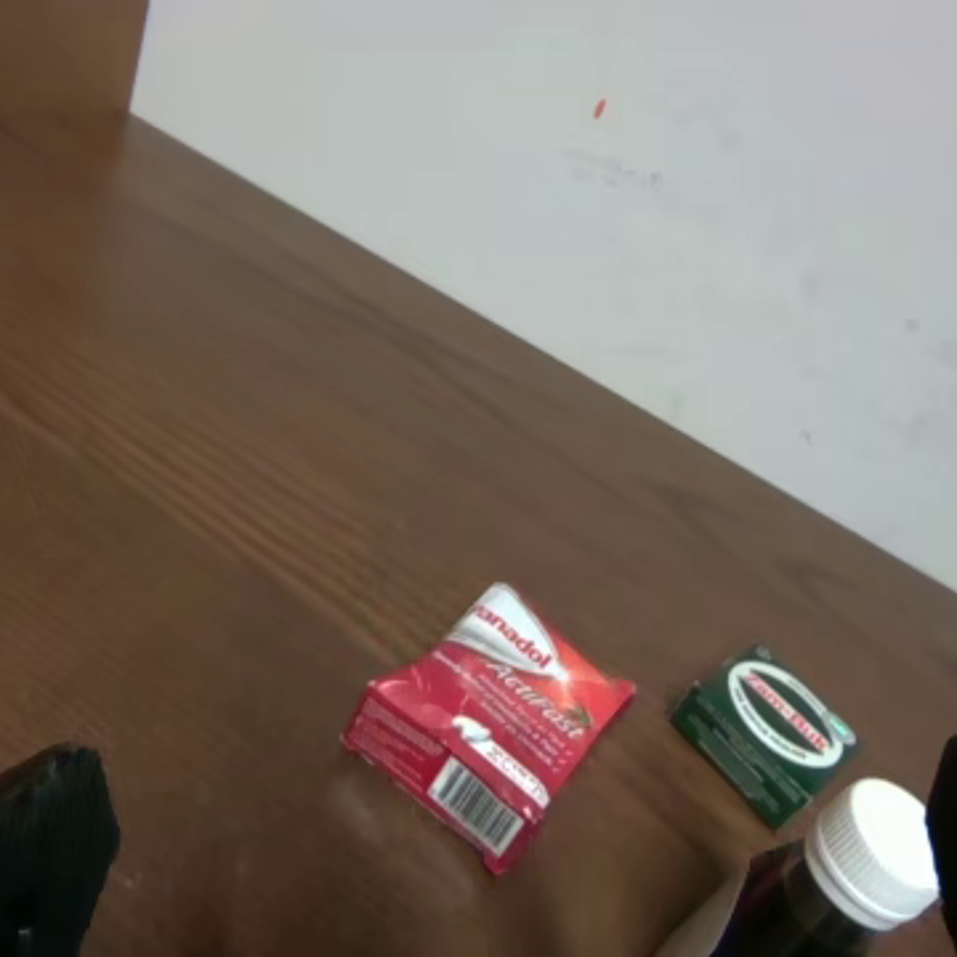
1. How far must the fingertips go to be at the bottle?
15.2 centimetres
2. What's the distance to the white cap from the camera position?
20.2 centimetres
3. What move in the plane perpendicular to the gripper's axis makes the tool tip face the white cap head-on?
8.8 centimetres right and 9.4 centimetres down
